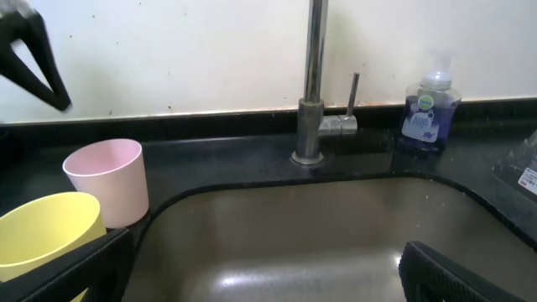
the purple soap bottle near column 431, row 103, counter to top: 129 mm.
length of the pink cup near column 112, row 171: 100 mm.
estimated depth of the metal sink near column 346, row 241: 458 mm.
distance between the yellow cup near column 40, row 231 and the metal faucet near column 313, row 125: 334 mm.
